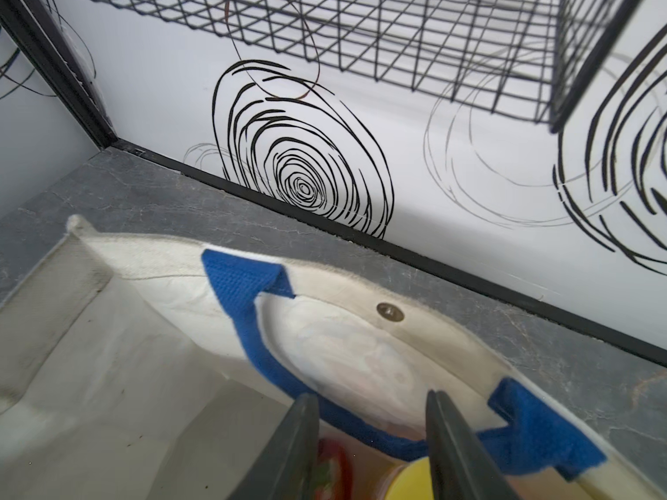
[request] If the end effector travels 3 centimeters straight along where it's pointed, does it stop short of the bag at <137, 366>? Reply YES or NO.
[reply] YES
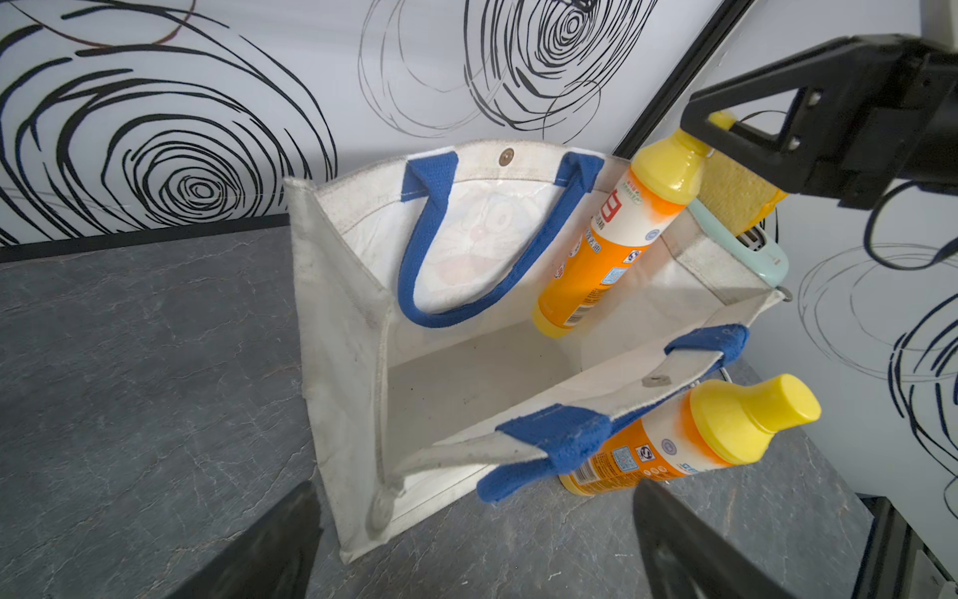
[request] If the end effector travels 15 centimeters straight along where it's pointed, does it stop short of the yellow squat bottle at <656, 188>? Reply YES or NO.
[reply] YES
